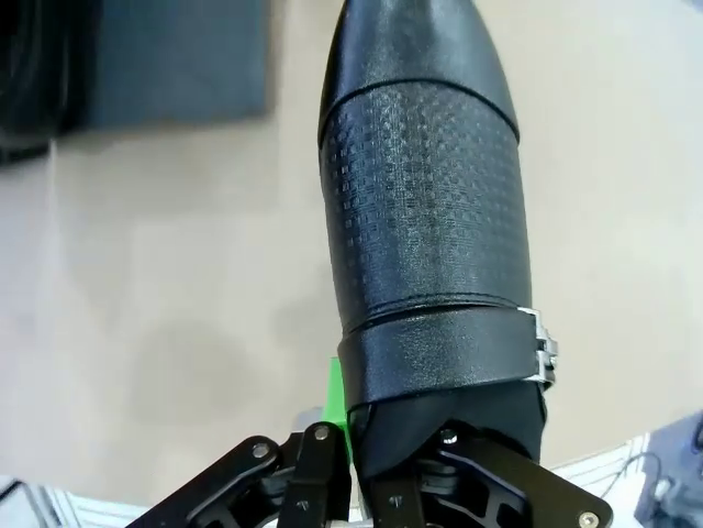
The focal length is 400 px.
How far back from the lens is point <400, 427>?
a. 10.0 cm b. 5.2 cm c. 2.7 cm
a
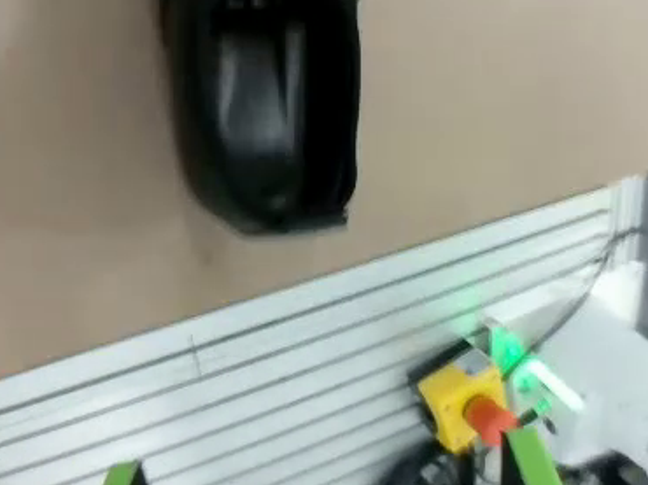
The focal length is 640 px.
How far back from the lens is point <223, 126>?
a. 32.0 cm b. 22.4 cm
b
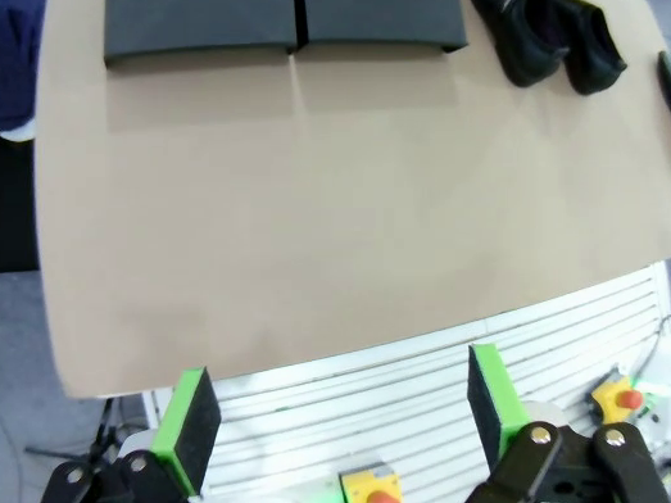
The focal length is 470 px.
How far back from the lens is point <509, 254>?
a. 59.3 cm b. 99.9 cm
a
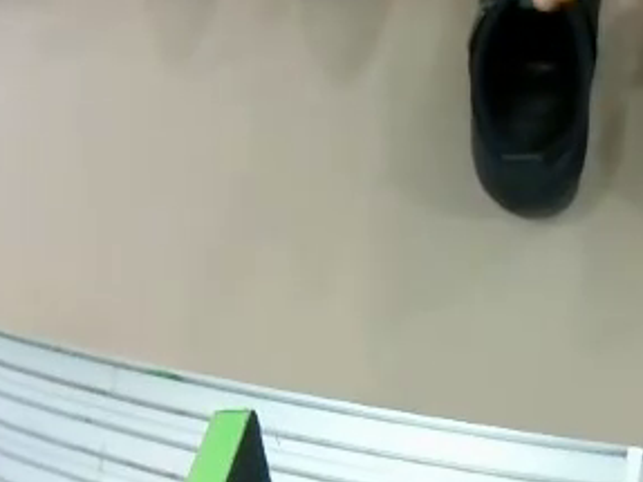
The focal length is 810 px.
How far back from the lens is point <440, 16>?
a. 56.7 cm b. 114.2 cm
a
